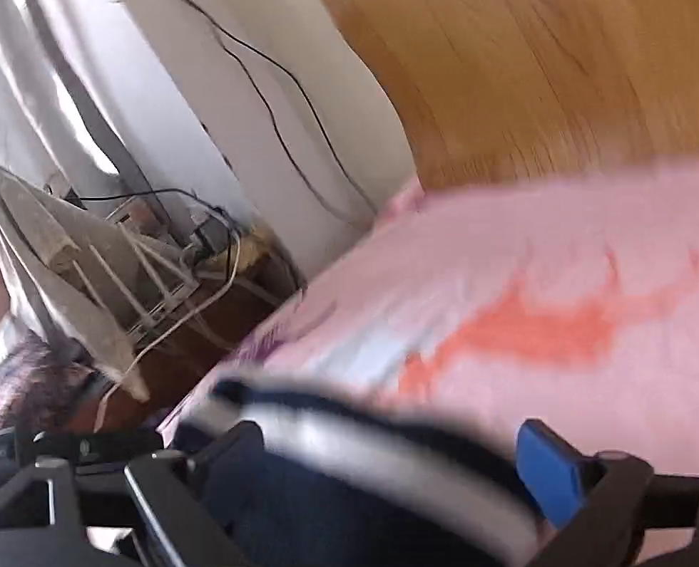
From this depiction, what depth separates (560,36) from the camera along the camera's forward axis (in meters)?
0.424

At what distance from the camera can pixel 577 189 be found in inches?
18.78

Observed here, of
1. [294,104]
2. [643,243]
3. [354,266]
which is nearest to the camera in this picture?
[643,243]

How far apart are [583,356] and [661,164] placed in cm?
25.9

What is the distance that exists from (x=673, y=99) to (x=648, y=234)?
0.144 meters

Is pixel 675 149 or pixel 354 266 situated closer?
pixel 675 149

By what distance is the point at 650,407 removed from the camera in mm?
221

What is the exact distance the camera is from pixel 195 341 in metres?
0.764

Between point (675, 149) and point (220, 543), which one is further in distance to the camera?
point (675, 149)

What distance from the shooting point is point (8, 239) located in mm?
633

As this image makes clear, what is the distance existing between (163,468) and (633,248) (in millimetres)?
344

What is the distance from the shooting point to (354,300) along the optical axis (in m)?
0.518

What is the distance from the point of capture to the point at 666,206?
35.9 centimetres

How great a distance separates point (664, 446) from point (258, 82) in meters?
0.735

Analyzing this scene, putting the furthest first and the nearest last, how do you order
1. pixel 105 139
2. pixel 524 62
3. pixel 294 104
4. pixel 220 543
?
pixel 105 139 → pixel 294 104 → pixel 524 62 → pixel 220 543

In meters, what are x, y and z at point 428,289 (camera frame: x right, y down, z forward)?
(0.067, 0.005, 0.455)

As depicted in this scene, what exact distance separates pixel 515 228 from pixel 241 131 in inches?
18.30

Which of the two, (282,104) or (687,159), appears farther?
(282,104)

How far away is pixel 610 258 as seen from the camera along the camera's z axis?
1.133 feet

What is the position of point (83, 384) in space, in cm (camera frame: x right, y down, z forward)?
(-39.6, 14.5, 71.8)

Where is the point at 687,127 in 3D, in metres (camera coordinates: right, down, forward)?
(0.289, -0.140, 0.384)

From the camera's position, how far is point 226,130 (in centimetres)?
75.7

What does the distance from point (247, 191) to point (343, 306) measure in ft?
1.102
